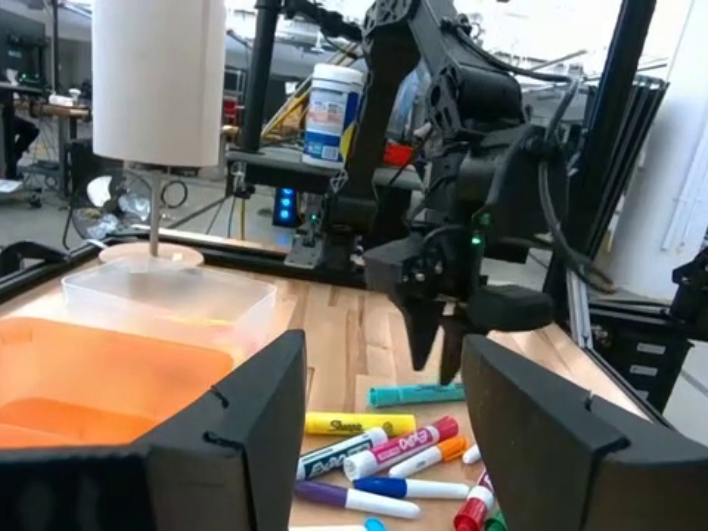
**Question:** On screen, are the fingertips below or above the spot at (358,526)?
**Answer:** above

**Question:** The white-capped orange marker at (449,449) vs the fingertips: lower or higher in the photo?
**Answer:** lower

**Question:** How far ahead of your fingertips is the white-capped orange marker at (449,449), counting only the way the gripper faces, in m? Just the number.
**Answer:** 0.201

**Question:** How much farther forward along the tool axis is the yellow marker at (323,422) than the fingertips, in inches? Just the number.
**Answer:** 8.3

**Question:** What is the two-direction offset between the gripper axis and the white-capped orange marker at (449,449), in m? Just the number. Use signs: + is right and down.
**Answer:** [0.068, 0.199]

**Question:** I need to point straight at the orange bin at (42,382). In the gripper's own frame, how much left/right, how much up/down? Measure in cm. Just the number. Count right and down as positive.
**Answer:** [-26.1, 16.4]

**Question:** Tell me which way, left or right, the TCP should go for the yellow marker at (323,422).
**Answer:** left

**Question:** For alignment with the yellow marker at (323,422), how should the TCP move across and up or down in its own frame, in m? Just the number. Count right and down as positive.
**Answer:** [-0.029, 0.182]

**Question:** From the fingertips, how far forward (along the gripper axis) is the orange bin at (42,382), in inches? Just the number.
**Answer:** 9.3

